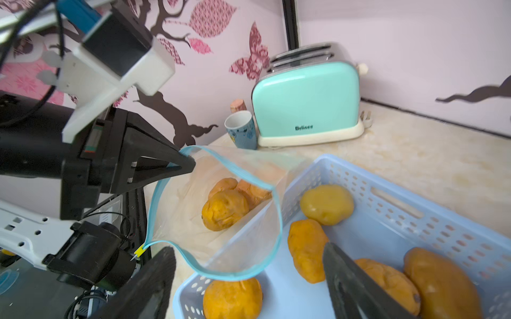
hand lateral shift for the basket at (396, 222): 232 mm right
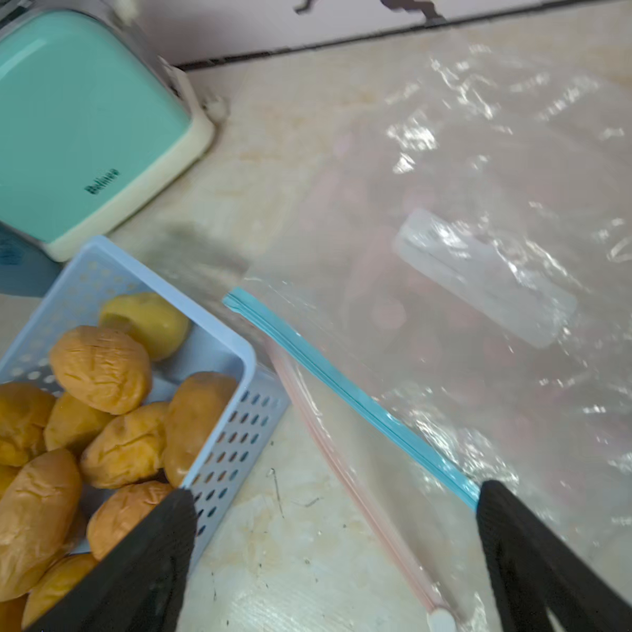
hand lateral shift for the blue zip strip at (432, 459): 64 mm right
